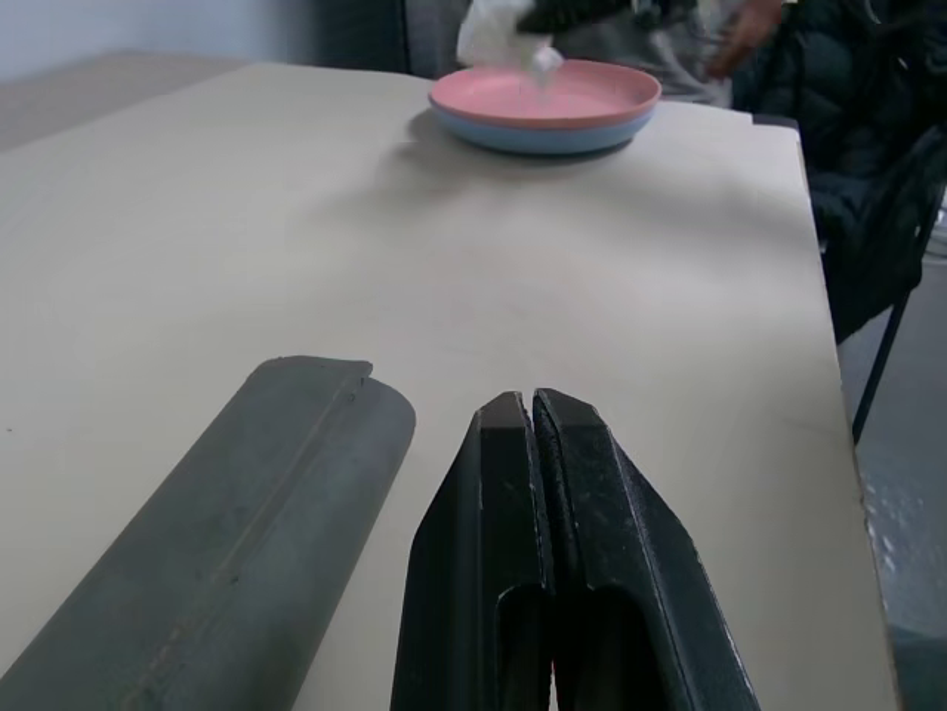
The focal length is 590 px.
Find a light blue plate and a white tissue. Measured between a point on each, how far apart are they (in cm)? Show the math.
Light blue plate: at (586, 139), depth ≈ 42.6 cm
White tissue: at (489, 40), depth ≈ 38.5 cm
Gap in the image plane ≈ 8.9 cm
Depth gap = 42.6 - 38.5 = 4.1 cm
Distance = √(gap in the image plane² + depth gap²) = √(8.9² + 4.1²) = 9.8 cm
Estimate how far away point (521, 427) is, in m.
0.079
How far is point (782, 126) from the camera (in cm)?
50.7
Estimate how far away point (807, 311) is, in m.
0.287
